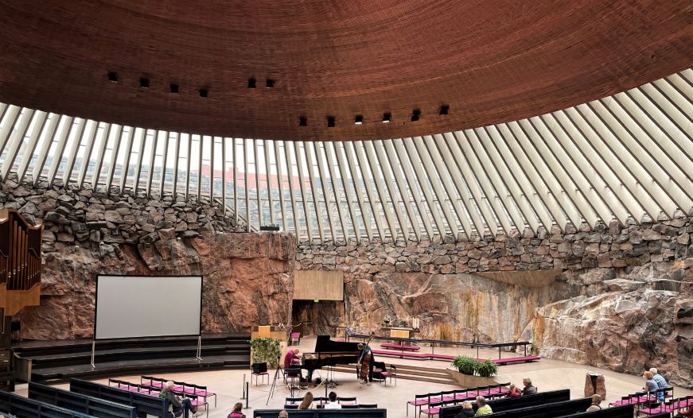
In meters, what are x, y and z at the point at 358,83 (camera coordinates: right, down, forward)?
(0.17, -1.79, 7.66)

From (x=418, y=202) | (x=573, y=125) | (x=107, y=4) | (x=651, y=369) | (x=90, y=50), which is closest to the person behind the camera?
(x=107, y=4)

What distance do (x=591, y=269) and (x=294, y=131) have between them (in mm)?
10713

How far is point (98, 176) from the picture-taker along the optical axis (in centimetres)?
1592

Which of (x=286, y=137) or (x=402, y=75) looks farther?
(x=286, y=137)

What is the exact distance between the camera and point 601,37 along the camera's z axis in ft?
20.1

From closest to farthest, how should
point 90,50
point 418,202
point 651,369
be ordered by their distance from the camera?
point 90,50 → point 651,369 → point 418,202

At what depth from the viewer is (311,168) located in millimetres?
16250

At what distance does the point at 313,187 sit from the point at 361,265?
425 centimetres

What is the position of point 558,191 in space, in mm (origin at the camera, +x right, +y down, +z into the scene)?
(5748, -463, 14633)

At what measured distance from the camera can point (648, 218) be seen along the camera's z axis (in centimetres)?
1463

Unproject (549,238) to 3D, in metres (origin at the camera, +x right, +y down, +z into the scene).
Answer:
(6.27, 0.92, 16.70)

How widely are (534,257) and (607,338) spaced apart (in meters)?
3.98

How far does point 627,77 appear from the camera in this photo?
23.4 ft

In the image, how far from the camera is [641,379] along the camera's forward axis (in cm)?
1236

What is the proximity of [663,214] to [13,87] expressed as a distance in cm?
1477

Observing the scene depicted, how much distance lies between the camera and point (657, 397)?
8805 millimetres

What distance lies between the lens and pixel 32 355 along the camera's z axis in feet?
40.1

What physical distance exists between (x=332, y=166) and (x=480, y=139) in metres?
4.60

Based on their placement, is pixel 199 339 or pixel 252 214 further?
pixel 252 214

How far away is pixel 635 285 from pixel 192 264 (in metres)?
12.7

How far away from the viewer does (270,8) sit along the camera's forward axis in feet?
19.4

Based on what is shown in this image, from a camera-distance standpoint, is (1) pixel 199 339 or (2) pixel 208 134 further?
(1) pixel 199 339
